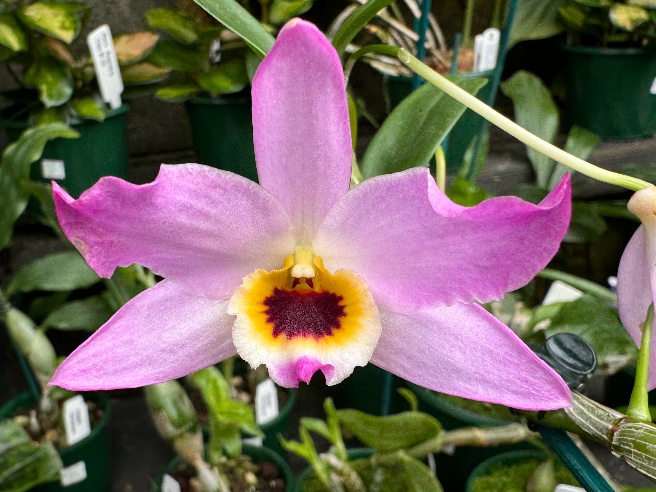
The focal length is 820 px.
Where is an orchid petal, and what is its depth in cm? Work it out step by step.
Position in the image: (439, 240)
Edge pixels: (315, 240), (559, 242)
Apparent span = √((559 − 315)² + (242 − 240)²) = 244 px
Actual span ≈ 4.5 cm
Depth = focal length × actual span ÷ apparent span = 820 × 4.5 ÷ 244 = 15.1 cm
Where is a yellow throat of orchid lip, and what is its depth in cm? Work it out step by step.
Position in the image: (302, 304)
Edge pixels: (229, 306), (373, 301)
Apparent span = √((373 − 229)² + (306 − 301)²) = 144 px
Actual span ≈ 3.1 cm
Depth = focal length × actual span ÷ apparent span = 820 × 3.1 ÷ 144 = 17.7 cm
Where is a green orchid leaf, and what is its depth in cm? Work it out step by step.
Position in the image: (415, 129)
Edge pixels: (363, 175), (478, 78)
Apparent span = √((478 − 363)² + (175 − 78)²) = 150 px
Actual span ≈ 3.8 cm
Depth = focal length × actual span ÷ apparent span = 820 × 3.8 ÷ 150 = 20.8 cm
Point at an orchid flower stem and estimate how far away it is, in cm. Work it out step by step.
Position in the image: (516, 128)
Edge pixels: (356, 52), (639, 188)
Apparent span = √((639 − 356)² + (188 − 52)²) = 314 px
Actual span ≈ 6.5 cm
Depth = focal length × actual span ÷ apparent span = 820 × 6.5 ÷ 314 = 17.0 cm
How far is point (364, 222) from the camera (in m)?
0.158
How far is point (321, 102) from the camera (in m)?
0.153
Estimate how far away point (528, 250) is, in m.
0.142
